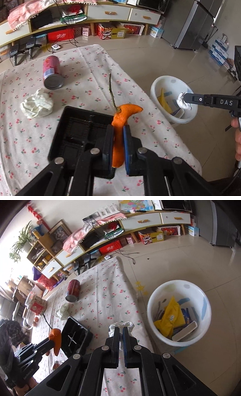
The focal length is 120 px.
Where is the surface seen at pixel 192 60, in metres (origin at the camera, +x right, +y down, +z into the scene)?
(1.039, -0.547, 1.374)

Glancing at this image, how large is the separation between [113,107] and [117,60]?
72.6 cm

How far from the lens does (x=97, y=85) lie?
0.291 meters

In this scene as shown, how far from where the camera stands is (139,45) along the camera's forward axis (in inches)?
46.20

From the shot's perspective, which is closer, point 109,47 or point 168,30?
point 109,47

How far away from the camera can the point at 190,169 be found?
54 mm

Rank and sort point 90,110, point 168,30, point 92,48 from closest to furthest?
1. point 90,110
2. point 92,48
3. point 168,30

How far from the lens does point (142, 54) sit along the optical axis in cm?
107.0

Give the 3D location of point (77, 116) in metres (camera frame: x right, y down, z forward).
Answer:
(-0.086, 0.037, 0.216)

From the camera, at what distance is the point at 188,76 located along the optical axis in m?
1.054

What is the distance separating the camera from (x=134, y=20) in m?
1.119

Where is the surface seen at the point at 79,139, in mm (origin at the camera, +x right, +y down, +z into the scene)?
(-72, 72, 186)

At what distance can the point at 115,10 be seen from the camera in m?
0.925

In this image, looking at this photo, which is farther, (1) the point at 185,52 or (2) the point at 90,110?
(1) the point at 185,52

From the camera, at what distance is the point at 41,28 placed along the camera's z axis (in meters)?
0.716

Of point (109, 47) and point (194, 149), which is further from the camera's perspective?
point (109, 47)

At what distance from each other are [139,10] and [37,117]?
1.374 metres

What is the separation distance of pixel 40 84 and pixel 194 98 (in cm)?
35.6

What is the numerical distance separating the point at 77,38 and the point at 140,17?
773mm

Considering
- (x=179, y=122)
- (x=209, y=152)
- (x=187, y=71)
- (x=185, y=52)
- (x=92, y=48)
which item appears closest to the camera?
(x=179, y=122)

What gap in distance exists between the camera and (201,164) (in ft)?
1.701

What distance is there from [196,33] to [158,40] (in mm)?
653

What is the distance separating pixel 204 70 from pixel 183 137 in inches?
50.20
